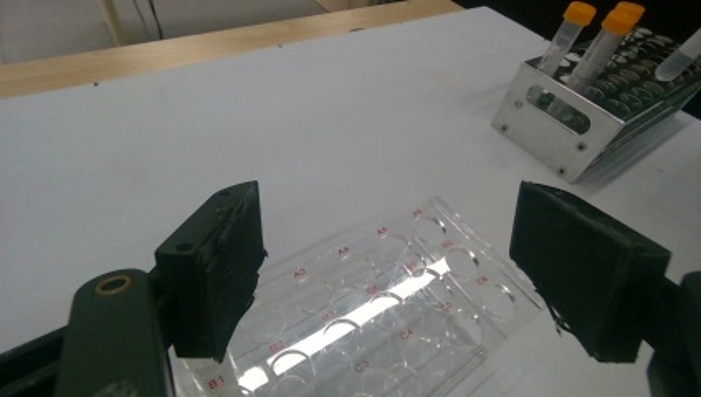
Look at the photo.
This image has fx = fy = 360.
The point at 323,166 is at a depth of 312 mm.
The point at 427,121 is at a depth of 376 mm.
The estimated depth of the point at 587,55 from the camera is 315 mm.
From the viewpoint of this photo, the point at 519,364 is 220 mm away.
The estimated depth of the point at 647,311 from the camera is 68 mm.
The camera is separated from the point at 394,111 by 380 mm.
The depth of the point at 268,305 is 151 mm.
